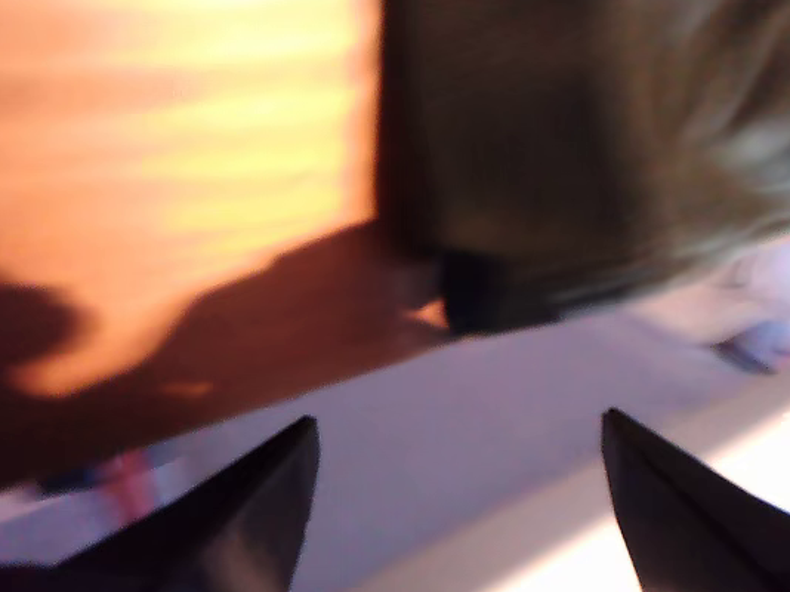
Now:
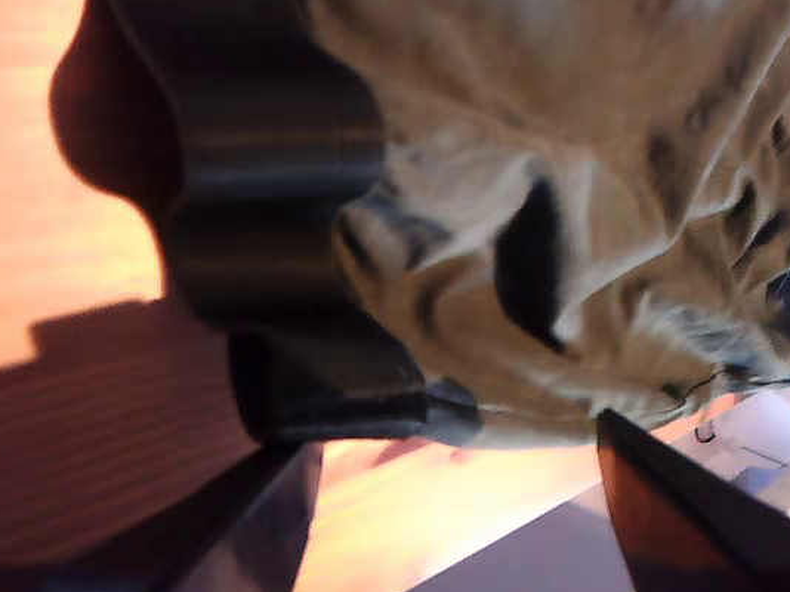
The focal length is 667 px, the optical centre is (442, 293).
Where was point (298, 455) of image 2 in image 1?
on the gripper
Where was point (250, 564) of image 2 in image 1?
on the gripper
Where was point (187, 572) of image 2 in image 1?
on the gripper
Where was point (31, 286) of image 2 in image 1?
out of view
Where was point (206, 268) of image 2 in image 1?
moved
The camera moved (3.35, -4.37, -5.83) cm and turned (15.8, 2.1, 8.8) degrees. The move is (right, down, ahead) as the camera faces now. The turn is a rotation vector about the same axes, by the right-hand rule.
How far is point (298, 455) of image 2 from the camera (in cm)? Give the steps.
Same point in image 1: it moves with the camera, so can't triangulate
Estimated depth ≈ 11.2 cm
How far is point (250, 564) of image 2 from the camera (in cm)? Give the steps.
Same point in image 1: it moves with the camera, so can't triangulate
Estimated depth ≈ 9.6 cm
